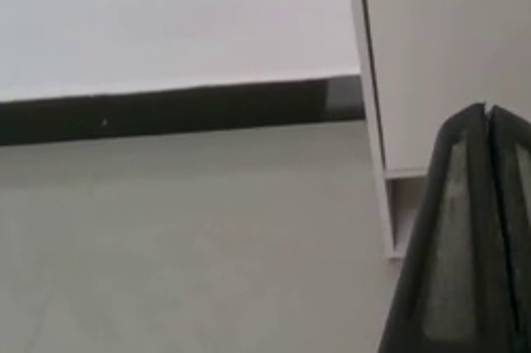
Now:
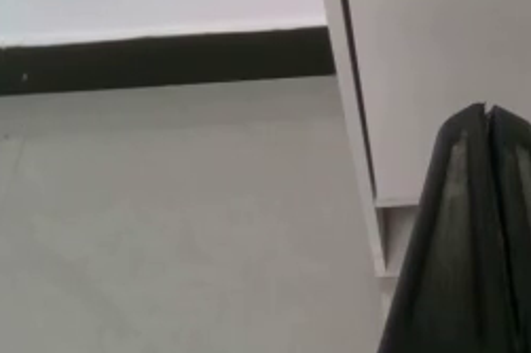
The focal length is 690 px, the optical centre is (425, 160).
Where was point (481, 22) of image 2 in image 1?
[459, 14]
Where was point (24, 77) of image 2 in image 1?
[105, 122]
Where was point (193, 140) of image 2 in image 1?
[239, 168]
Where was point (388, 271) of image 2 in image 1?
[399, 255]
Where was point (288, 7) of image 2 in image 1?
[318, 60]
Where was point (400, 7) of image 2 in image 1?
[405, 2]
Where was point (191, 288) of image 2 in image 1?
[238, 274]
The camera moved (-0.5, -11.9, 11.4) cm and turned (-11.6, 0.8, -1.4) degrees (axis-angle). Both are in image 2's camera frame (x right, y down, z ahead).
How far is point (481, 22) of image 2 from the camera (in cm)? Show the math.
In image 1: (459, 14)
Lens distortion: small
Corrected for the turn = (459, 14) rotated by (11.6, -0.8, 1.4) degrees = (457, -140)
Shift in y = -140 − 22 = -162 px
Pixels from centre = -140 − 160 = -300 px
Depth = (focal length × move down − pixels from centre × move ahead) ÷ shift = (690 × (-11.9) − (-300) × 11.4) ÷ (-162) = (-8211 − (-3420)) ÷ (-162) = -4791 ÷ (-162) = 29.6 cm
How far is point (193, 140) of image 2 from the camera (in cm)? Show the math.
In image 1: (239, 168)
Lens distortion: small
Corrected for the turn = (239, 168) rotated by (11.6, -0.8, 1.4) degrees = (227, 22)
Shift in y = 22 − 140 = -118 px
Pixels from centre = 22 − 160 = -138 px
Depth = (focal length × move down − pixels from centre × move ahead) ÷ shift = (690 × (-11.9) − (-138) × 11.4) ÷ (-118) = (-8211 − (-1573.2)) ÷ (-118) = -6637.8 ÷ (-118) = 56.3 cm
